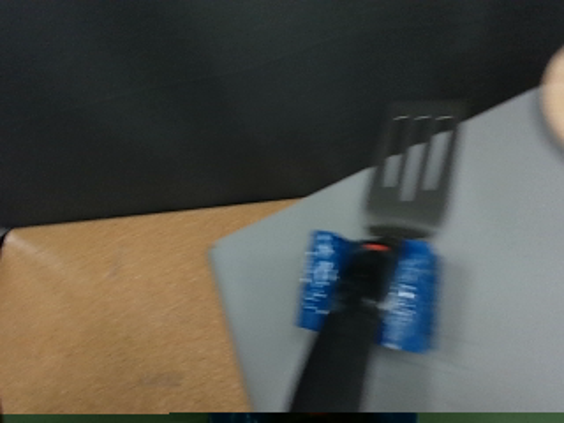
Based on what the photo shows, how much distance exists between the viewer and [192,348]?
0.55 metres

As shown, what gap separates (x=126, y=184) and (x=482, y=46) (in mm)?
395

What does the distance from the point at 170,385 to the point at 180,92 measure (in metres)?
0.28

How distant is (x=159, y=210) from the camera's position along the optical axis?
25.72 inches

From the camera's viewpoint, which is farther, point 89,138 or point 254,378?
point 89,138

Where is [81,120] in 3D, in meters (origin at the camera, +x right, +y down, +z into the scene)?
(-0.202, -0.087, 0.523)

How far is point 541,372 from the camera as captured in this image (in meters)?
0.21

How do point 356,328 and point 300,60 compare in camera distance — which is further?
point 300,60

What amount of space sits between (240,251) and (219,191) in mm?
326

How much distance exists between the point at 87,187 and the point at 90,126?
112 millimetres

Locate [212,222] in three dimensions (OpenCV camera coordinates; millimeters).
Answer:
(-91, 14, 624)

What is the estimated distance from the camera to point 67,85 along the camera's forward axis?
1.590ft

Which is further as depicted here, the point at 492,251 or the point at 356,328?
the point at 492,251

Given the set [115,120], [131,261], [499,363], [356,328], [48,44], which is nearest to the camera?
[356,328]

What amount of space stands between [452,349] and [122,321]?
1.468 ft

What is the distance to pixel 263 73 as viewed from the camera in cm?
46.2

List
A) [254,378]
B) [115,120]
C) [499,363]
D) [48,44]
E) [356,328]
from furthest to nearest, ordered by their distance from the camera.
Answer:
[115,120] → [48,44] → [254,378] → [499,363] → [356,328]

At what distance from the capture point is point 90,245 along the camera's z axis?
0.66 meters

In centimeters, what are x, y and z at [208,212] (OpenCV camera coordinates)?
(-9.7, 0.2, 63.5)

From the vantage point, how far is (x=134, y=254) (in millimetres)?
637

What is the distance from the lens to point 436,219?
25.9 centimetres

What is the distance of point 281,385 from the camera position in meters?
0.25

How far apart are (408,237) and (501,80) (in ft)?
0.84
